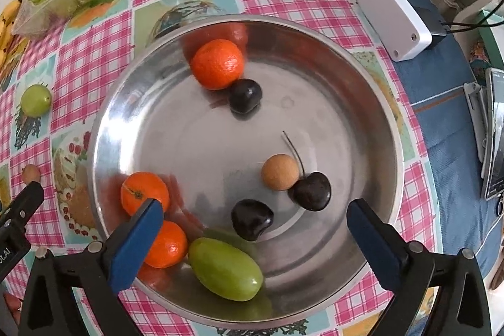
### Which of the tan round fruit at (279, 172) and the steel bowl at (201, 149) is at the front, depth-wise?
The tan round fruit is closest.

### Ignore everything else; how wide is the tan round fruit at (279, 172)?
My estimate is 2.7 cm.

### How far away does the green oblong fruit at (225, 269) sit from the point where this was shot?
The green oblong fruit at (225, 269) sits about 12.1 cm away.

